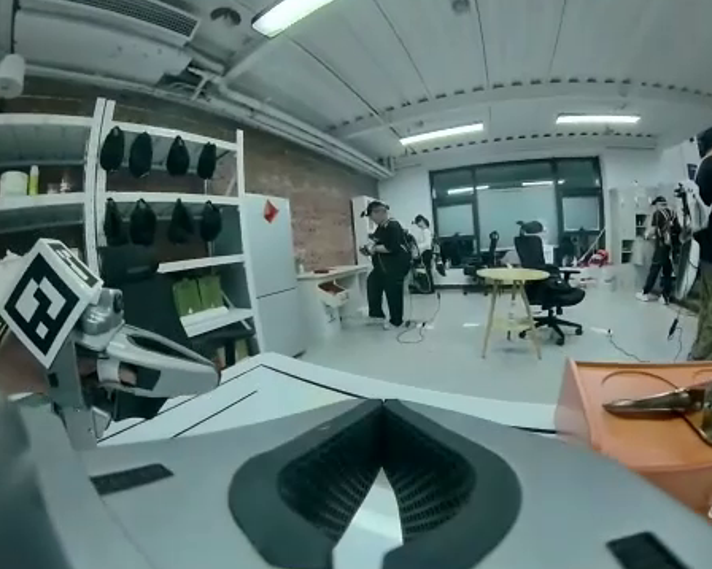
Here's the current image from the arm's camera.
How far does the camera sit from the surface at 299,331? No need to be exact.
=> 235 cm
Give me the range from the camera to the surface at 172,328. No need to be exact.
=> 107 cm
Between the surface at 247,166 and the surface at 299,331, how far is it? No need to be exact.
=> 193 cm
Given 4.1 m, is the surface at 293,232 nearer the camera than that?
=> yes
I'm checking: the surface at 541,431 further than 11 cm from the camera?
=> yes
